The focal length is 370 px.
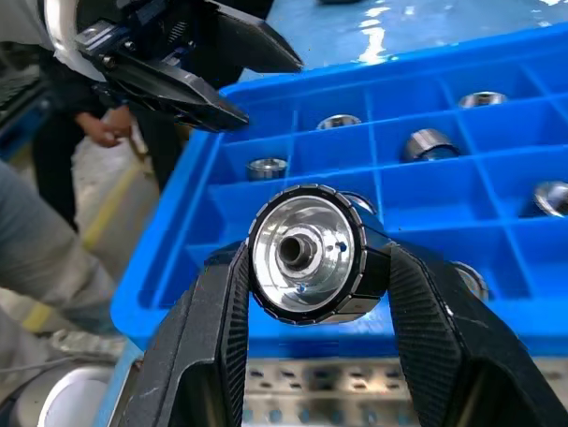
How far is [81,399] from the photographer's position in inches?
11.67

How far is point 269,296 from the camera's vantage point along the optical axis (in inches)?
3.67

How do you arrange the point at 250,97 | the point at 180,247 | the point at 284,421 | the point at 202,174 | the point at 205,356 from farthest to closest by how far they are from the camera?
1. the point at 250,97
2. the point at 202,174
3. the point at 180,247
4. the point at 284,421
5. the point at 205,356

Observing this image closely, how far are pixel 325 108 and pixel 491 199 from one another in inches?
5.68

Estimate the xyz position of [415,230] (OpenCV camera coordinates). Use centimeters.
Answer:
(6.3, 0.8, 17.7)

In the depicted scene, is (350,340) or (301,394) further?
(301,394)

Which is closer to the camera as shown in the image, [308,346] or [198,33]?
[308,346]

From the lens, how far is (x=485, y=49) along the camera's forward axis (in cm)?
24.8

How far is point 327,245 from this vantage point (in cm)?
9.4

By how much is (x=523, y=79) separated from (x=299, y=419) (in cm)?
25.5

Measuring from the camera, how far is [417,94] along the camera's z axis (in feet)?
0.882

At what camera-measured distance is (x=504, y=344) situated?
63 mm

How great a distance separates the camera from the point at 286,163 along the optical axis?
0.817 ft

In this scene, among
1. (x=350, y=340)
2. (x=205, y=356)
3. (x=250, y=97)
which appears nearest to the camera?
(x=205, y=356)

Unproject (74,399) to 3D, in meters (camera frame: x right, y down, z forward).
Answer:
(-0.172, 0.153, 0.292)

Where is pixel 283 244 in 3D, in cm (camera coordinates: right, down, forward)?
(0.0, 0.8, 9.4)

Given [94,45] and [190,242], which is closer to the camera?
[94,45]

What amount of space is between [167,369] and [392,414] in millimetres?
135

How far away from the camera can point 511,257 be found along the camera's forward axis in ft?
0.540

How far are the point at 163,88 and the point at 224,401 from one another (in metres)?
0.132

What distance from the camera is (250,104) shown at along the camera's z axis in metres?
0.291

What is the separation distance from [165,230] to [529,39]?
0.260 meters

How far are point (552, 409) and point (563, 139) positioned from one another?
8.42 inches
